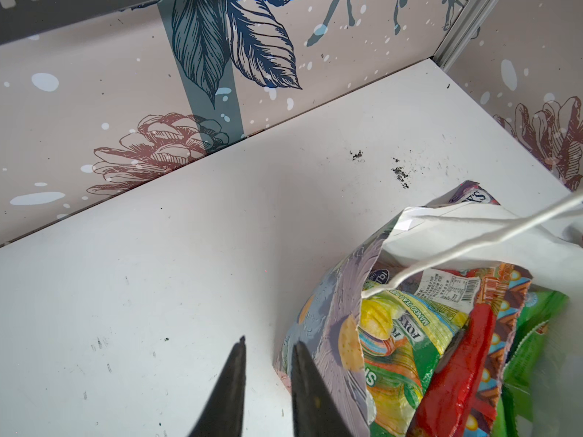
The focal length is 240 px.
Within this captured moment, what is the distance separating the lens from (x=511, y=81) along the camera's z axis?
59.5 centimetres

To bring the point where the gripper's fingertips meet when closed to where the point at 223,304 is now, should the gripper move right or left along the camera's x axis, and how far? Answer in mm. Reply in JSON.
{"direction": "left", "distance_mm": 99}

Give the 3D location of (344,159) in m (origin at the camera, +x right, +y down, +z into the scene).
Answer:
(0.106, -0.114, 0.512)

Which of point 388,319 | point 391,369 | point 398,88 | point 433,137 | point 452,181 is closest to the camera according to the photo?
point 391,369

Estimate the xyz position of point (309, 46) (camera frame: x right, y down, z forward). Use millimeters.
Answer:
(30, -288, 438)

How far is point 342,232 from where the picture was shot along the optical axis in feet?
1.486

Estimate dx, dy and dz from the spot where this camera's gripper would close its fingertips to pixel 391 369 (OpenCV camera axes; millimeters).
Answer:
(99, 79, 141)

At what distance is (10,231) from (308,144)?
0.555 m

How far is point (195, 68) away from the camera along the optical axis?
0.351 metres

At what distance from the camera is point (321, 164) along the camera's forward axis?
50.1cm

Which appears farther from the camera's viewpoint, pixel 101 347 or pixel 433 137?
pixel 433 137

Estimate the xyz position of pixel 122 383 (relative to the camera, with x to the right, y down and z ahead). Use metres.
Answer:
(-0.240, 0.219, 0.331)

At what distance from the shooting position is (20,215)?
0.361 m

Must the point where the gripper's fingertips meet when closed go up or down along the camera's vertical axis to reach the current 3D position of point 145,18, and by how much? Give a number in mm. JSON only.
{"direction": "up", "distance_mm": 271}

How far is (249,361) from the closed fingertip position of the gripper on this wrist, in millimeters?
311

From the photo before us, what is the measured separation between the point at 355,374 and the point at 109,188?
1.591ft

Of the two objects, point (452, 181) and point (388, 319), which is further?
point (452, 181)

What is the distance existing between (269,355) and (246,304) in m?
0.077

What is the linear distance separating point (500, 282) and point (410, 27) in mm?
537

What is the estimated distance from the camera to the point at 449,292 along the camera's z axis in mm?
276

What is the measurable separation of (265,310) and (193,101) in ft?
1.114

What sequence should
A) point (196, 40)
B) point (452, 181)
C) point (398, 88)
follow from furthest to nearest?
point (398, 88)
point (452, 181)
point (196, 40)

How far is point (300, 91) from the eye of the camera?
0.512m

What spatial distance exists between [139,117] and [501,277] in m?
0.481

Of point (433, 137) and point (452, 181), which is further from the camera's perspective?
point (433, 137)

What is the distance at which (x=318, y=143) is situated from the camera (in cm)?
51.9

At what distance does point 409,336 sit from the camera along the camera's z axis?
0.243 meters
